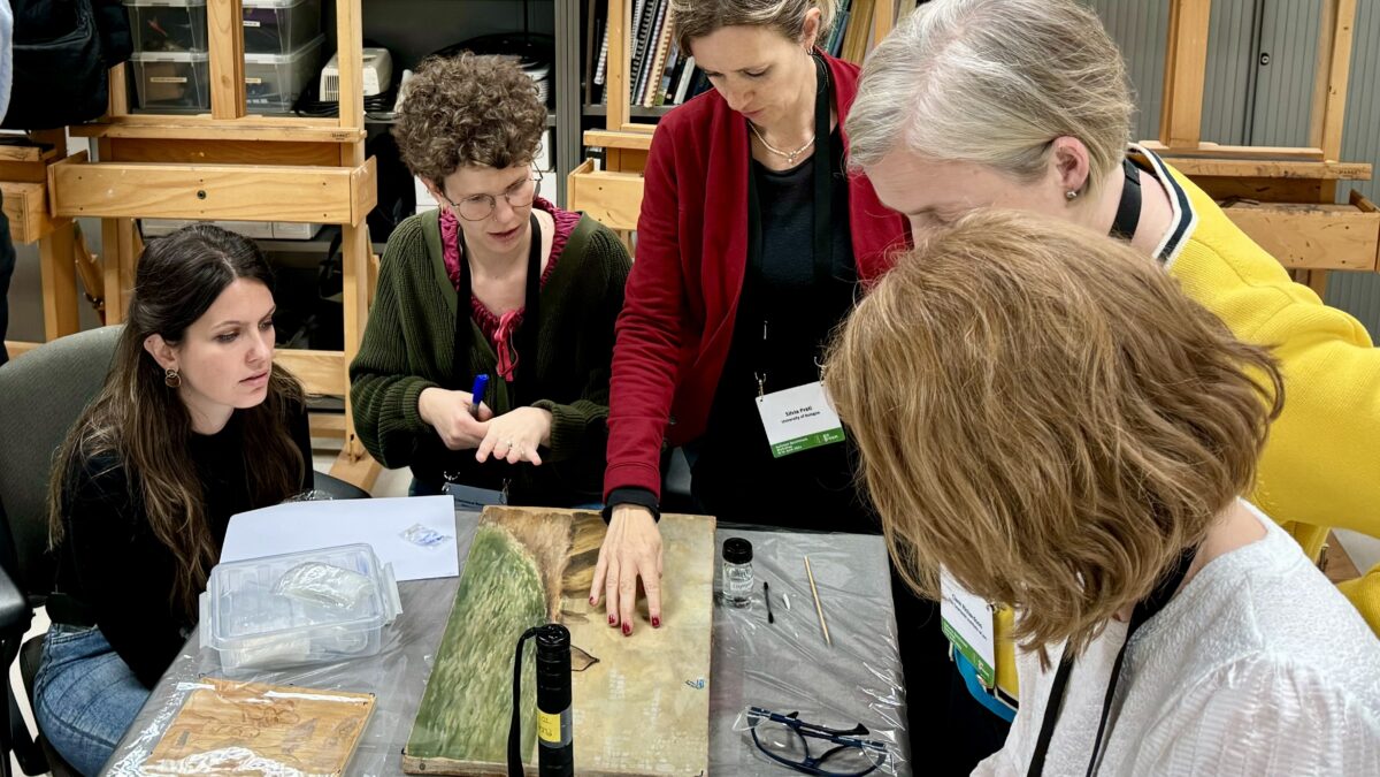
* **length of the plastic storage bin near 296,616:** 0.21 m
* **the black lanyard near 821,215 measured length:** 0.38 m
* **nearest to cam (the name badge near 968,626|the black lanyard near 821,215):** the name badge
